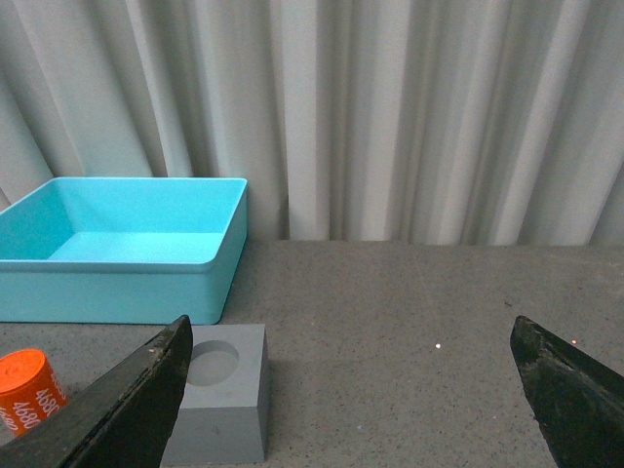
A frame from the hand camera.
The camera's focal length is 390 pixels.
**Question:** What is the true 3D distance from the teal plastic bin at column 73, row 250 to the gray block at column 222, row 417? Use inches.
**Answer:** Just about 18.2 inches.

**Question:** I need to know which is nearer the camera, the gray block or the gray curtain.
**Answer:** The gray block is nearer.

